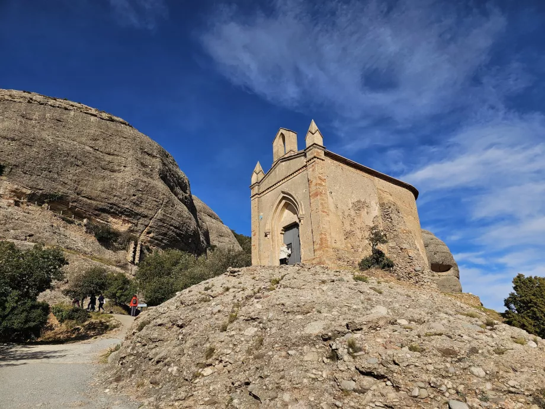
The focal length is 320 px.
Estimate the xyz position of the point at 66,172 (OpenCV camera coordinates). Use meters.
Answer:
(-22.27, -3.43, 34.62)

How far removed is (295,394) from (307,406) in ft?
1.30

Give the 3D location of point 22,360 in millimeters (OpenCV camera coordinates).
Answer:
(-8638, 5380, 11070)

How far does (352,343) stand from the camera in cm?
727

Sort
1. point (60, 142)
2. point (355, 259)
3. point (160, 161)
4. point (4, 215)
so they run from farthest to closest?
point (160, 161) → point (60, 142) → point (4, 215) → point (355, 259)

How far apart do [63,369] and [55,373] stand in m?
0.60

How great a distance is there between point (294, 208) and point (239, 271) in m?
5.48

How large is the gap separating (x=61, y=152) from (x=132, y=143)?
814cm

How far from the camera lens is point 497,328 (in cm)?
807

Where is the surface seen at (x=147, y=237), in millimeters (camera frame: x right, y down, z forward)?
(-14954, 4014, 38375)

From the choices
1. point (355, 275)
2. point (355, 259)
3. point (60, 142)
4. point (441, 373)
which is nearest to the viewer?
point (441, 373)

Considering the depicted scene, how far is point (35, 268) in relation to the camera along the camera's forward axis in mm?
15555

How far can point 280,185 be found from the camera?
18.3 m

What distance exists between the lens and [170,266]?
3219 cm

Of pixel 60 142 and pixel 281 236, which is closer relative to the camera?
pixel 281 236

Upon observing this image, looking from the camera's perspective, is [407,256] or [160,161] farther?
[160,161]

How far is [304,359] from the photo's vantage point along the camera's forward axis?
730 cm

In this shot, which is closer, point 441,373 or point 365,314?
point 441,373

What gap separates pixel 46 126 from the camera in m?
35.8

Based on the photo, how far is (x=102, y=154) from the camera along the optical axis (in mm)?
37750

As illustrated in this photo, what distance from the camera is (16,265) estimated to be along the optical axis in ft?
49.2

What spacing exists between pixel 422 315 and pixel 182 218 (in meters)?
37.8

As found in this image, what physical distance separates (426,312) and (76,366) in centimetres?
1100
